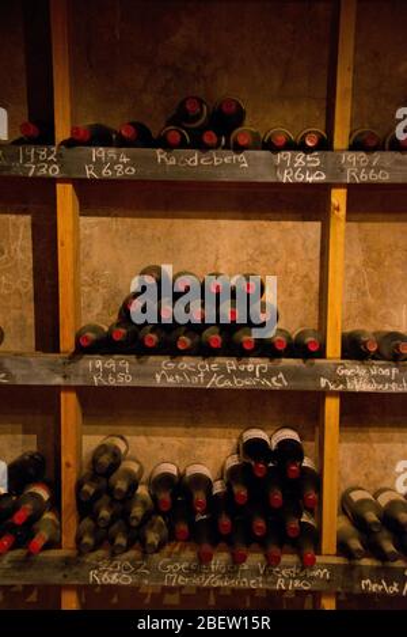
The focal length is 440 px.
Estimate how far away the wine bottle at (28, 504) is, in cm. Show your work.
Opposite edges: (44, 483), (16, 526)
Real span ≈ 18.0 cm
Span in pixels = sqrt((44 - 16)^2 + (526 - 483)^2) = 51 px
Depth = focal length * real span / span in pixels = 440 * 18.0 / 51 = 155.3 cm
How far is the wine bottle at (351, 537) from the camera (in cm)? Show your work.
Opposite edges: (340, 514), (355, 559)
Real span ≈ 16.0 cm
Span in pixels = sqrt((355 - 340)^2 + (559 - 514)^2) = 47 px
Depth = focal length * real span / span in pixels = 440 * 16.0 / 47 = 149.8 cm
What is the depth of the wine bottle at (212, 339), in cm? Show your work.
Opposite edges: (213, 325), (213, 356)
Real span ≈ 9.7 cm
Span in pixels = 356 - 325 = 31 px
Depth = focal length * real span / span in pixels = 440 * 9.7 / 31 = 137.7 cm
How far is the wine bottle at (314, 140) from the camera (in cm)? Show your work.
Opposite edges: (296, 140), (328, 140)
Real span ≈ 9.8 cm
Span in pixels = 328 - 296 = 32 px
Depth = focal length * real span / span in pixels = 440 * 9.8 / 32 = 134.8 cm
